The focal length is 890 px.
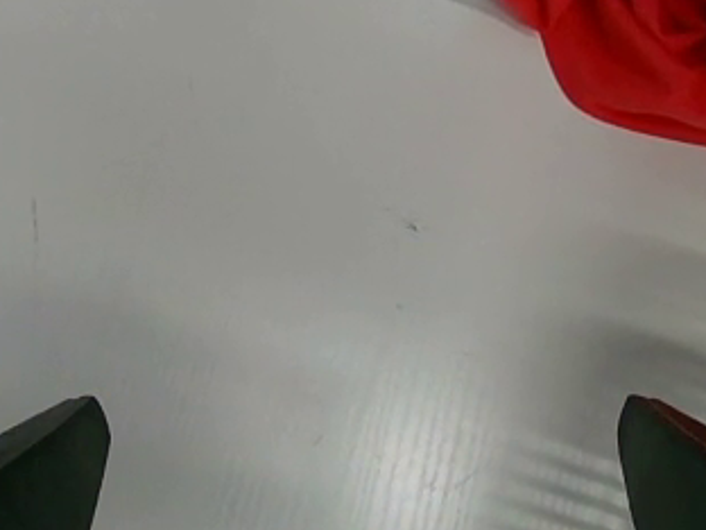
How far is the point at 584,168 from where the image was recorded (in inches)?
15.19

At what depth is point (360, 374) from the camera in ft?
1.177

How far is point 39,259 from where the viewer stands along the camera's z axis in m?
0.350

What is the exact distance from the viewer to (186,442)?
1.135 feet

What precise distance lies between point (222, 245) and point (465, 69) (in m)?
0.129

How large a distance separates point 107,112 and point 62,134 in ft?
0.066

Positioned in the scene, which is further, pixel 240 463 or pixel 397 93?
pixel 397 93

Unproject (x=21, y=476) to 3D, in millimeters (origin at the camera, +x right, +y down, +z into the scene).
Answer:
(-43, 27, 114)

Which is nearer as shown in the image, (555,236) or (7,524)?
(7,524)

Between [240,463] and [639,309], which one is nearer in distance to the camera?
[240,463]

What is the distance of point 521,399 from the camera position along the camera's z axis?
14.40 inches

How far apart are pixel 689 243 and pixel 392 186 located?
134mm

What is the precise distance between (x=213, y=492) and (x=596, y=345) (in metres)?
0.169

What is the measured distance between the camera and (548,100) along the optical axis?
15.29 inches

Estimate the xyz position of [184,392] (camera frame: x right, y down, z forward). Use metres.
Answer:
(-0.066, 0.050, 0.349)

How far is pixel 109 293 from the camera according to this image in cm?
35.1

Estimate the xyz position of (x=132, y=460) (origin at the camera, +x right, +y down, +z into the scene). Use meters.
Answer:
(-0.085, 0.076, 0.342)

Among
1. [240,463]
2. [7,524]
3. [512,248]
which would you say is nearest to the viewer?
[7,524]

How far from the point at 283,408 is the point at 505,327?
0.321 ft

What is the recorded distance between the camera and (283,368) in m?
0.355

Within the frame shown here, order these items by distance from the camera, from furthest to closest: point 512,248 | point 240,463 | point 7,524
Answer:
point 512,248, point 240,463, point 7,524

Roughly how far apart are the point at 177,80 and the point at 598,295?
19.8 centimetres

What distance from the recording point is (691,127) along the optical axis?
0.387 m
